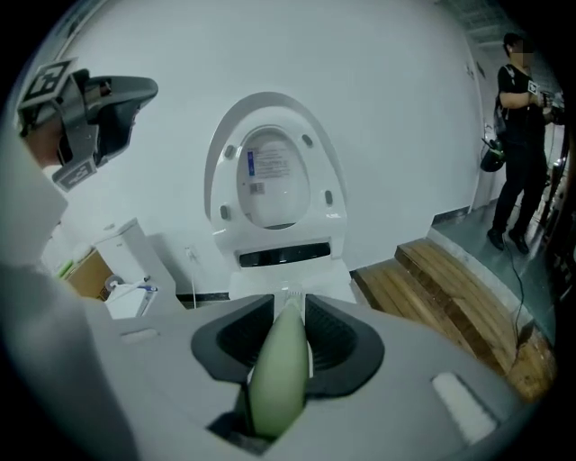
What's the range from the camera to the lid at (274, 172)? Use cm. Around 41.1 centimetres.
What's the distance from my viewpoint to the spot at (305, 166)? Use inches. Approximately 14.3 inches.
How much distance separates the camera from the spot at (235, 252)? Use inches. Around 15.2 inches.
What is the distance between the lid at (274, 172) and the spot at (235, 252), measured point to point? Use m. About 0.278 metres.
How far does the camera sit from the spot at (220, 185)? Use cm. 34.4 centimetres or so.
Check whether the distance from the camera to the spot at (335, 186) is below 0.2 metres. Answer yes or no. no
